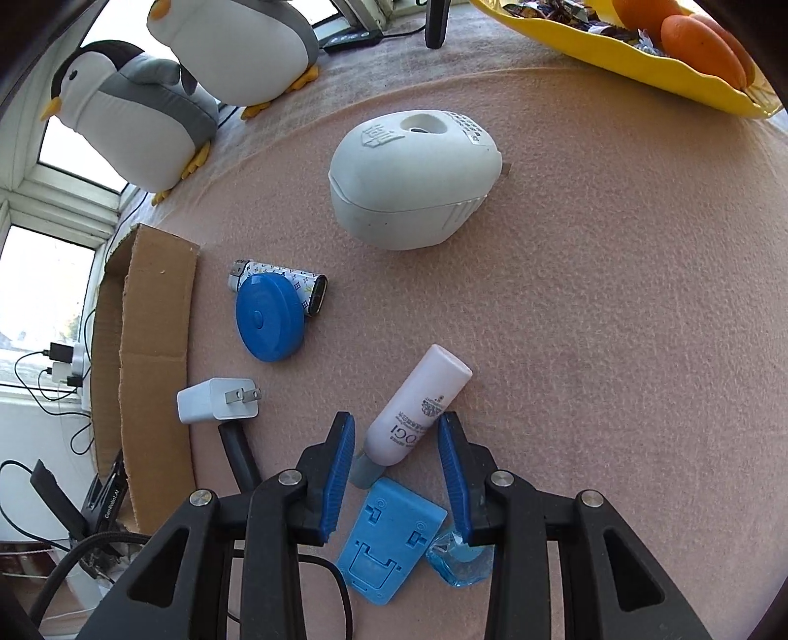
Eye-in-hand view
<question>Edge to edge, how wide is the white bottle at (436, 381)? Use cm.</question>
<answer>Approximately 1.9 cm.</answer>
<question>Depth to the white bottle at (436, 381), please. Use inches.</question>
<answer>Approximately 4.4 in.</answer>
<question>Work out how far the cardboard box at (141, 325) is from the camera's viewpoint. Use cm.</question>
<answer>Approximately 16.0 cm.</answer>
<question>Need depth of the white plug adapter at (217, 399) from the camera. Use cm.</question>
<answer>Approximately 14.3 cm.</answer>
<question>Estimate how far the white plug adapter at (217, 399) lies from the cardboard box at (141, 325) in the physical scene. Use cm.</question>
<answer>Approximately 9.5 cm.</answer>
